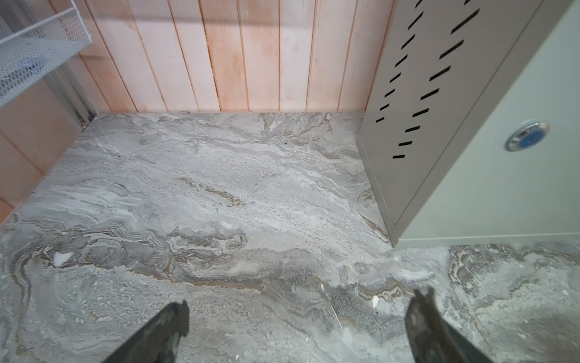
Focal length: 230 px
### Judging by depth only, is the spot at pixel <151, 190> nearer to the viewer than the spot at pixel <524, 78>? (yes/no)
No.

### Report the depth value at the spot at pixel <136, 356>.
6.4 cm.

### i need the depth for the spot at pixel <446, 253>
30.0 cm.

### Along the viewing direction, how far away is the spot at pixel <212, 243>?
30.3 cm.

